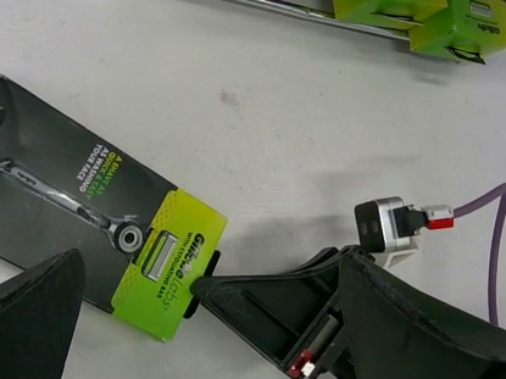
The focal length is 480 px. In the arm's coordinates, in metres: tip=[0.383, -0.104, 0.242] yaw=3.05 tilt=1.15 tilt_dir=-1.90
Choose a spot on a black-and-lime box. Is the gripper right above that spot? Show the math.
Black-and-lime box: pixel (16, 180)
Going straight down, the gripper lands at: (76, 283)
Offset right in the image ≈ -0.049 m
Offset up in the image ≈ 0.057 m
Image right, in the arm's axes = (cos(yaw), sin(yaw)) = (cos(3.05), sin(3.05)) = (-0.996, 0.091)
Image up, in the arm's axes = (-sin(yaw), cos(yaw)) = (-0.091, -0.996)
Move = offset right × image right + offset up × image up = -0.049 × (-0.996, 0.091) + 0.057 × (-0.091, -0.996) = (0.044, -0.061) m
Goal = tip + move = (0.383, -0.104) + (0.044, -0.061) = (0.427, -0.165) m
Distance to move = √(0.044² + (-0.061)²) = 0.075 m
Lined up (within 0.02 m)? 0.075 ≥ 0.02, so no
